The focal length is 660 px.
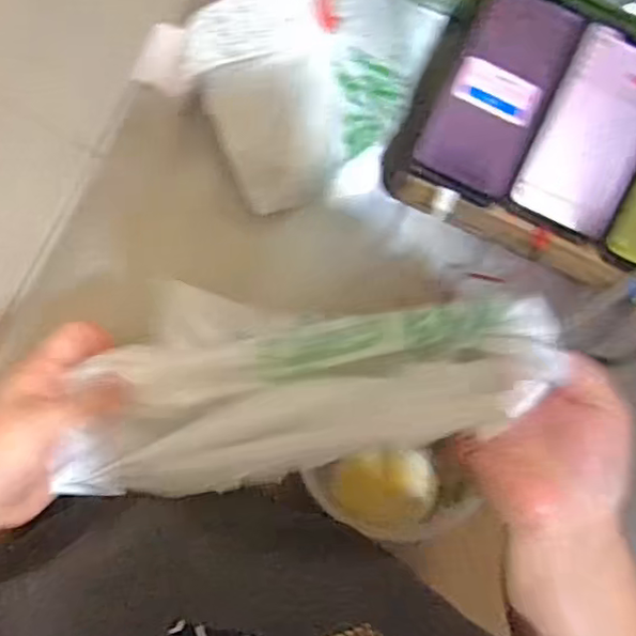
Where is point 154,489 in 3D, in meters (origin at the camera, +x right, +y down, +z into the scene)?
(-0.101, 0.103, 0.377)

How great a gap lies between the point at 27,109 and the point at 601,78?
4.252ft

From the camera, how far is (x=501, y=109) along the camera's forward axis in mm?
550

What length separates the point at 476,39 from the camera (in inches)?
22.70

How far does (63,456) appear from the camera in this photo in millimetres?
358

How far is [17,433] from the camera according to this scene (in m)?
0.318

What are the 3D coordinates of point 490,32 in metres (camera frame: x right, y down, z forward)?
(0.118, -0.214, 0.569)

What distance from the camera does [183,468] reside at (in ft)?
1.252

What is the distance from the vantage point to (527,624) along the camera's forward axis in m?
0.402

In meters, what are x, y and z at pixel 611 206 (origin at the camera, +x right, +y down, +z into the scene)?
(0.211, -0.081, 0.583)

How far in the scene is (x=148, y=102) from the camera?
2.020 feet

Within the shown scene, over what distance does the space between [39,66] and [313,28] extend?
115.6cm

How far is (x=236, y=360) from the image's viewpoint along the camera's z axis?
0.389m

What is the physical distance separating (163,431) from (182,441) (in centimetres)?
1.3

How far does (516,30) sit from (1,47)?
1.219 m

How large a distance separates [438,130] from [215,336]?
0.837 ft

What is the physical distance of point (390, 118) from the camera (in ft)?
1.932
